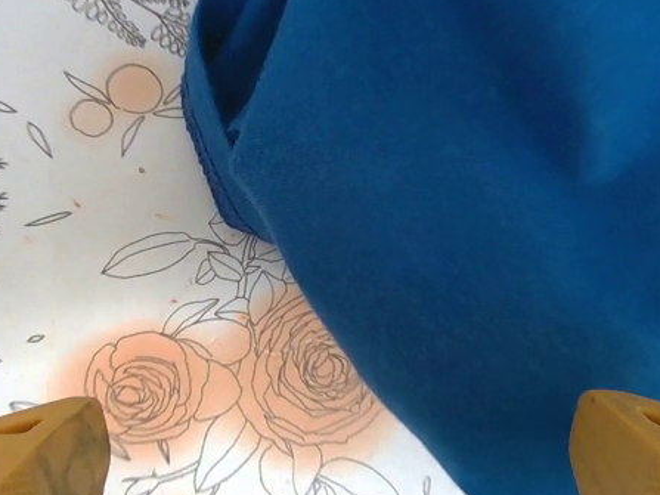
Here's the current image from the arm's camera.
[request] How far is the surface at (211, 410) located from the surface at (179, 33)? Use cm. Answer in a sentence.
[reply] The actual distance between the surface at (211, 410) and the surface at (179, 33) is close to 8.6 centimetres.
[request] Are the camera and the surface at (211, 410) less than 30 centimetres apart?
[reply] yes
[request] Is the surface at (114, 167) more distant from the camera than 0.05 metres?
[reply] yes
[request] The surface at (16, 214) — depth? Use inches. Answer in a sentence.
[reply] The surface at (16, 214) lies at roughly 4.8 inches from the camera.
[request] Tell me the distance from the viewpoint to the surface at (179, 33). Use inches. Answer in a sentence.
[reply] Looking through the camera, the surface at (179, 33) is about 4.9 inches away.
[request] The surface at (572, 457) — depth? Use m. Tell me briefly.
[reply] The surface at (572, 457) sits 0.099 metres from the camera.
